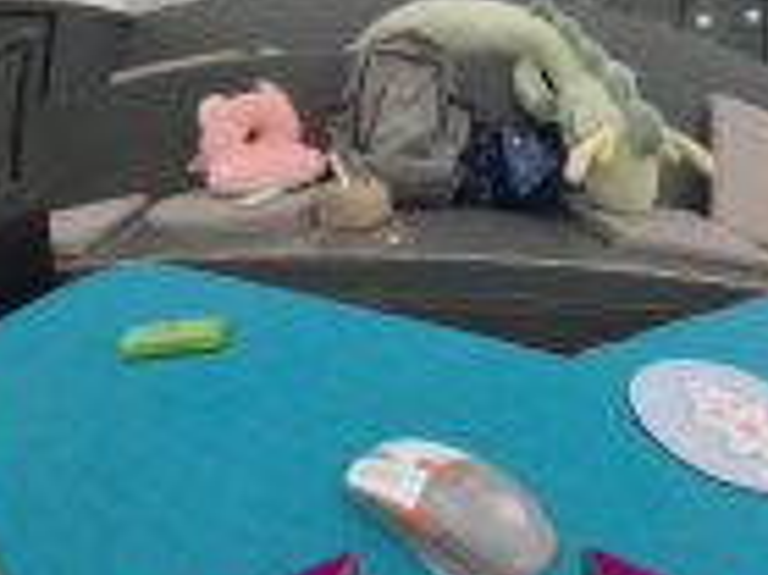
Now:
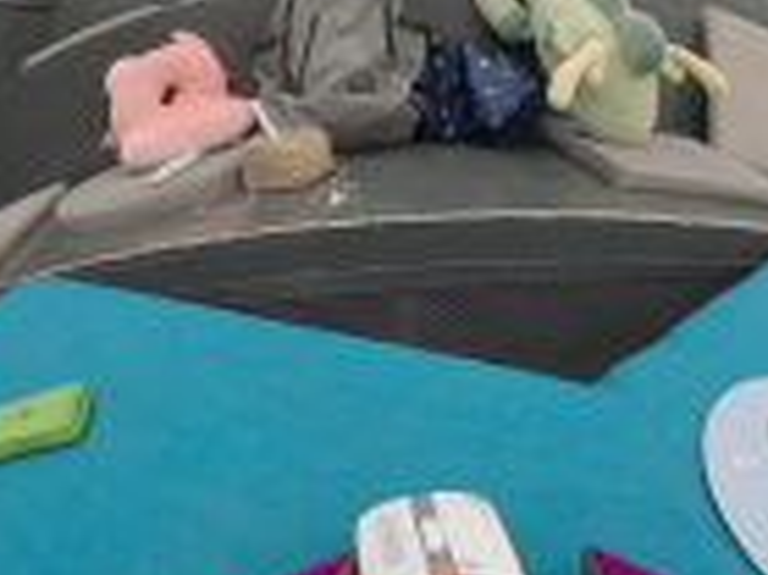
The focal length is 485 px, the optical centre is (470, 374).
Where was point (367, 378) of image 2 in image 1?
[421, 337]
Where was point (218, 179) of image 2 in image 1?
[297, 213]
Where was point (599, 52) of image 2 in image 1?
[609, 136]
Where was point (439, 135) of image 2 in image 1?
[477, 199]
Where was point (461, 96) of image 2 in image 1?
[497, 168]
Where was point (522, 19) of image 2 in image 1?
[551, 103]
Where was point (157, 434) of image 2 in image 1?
[280, 350]
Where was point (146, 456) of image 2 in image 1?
[273, 359]
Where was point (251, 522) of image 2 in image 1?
[348, 390]
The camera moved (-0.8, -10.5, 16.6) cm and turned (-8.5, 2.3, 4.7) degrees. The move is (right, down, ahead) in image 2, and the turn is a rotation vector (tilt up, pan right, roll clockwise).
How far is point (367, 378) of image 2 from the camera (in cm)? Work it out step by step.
Same point in image 1: (421, 337)
Lens distortion: small
Corrected for the turn = (421, 337) rotated by (8.5, -2.3, -4.7) degrees = (394, 268)
Shift in y = 268 - 378 = -110 px
Pixels from centre = 268 - 374 = -106 px
Depth = (focal length · move down - pixels from centre · move ahead) / shift = (485 · (-10.5) - (-106) · 16.6) / (-110) = (-5092.5 - (-1759.6)) / (-110) = -3332.9 / (-110) = 30.3 cm
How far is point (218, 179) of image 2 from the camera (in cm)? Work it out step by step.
Same point in image 1: (297, 213)
Lens distortion: too large to triangulate
Estimated depth ≈ 64.1 cm
